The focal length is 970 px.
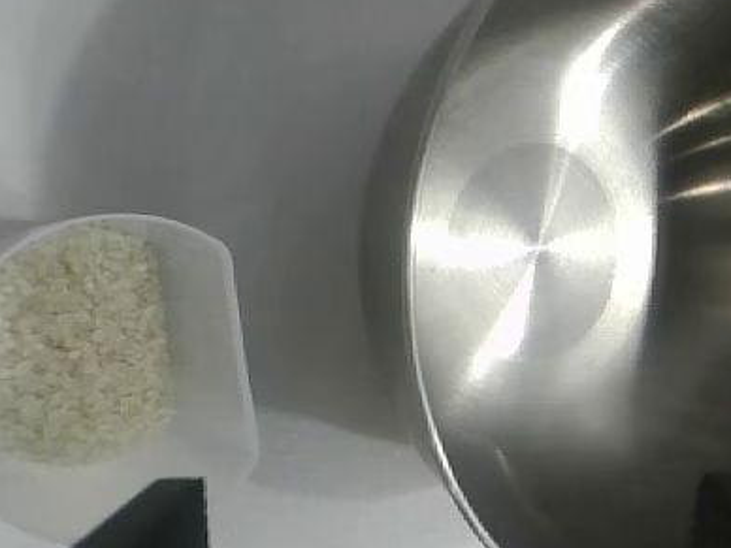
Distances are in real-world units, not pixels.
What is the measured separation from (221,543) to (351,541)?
46mm

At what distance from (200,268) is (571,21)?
0.141 metres

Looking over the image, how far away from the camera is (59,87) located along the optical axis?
0.263m

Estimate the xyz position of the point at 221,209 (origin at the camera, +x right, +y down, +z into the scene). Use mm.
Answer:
(-41, -18, 288)

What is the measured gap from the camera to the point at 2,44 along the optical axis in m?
0.259

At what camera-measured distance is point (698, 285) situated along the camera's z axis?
34.2 centimetres

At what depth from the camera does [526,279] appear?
13.03 inches

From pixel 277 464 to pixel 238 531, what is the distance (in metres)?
0.024

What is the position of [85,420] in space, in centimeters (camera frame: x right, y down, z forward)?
(-6.9, 3.6, 24.8)

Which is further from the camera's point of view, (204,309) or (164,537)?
(204,309)

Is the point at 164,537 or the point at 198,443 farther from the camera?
the point at 198,443

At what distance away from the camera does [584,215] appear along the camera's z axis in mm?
336

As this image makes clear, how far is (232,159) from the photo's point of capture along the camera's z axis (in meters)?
0.287

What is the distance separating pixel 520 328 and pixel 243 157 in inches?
4.41

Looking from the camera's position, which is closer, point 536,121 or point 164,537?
point 164,537

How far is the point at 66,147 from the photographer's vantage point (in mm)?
264

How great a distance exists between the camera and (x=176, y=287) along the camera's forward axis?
10.41 inches

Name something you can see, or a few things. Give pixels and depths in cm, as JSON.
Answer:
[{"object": "rice", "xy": [59, 343], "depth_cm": 24.1}]
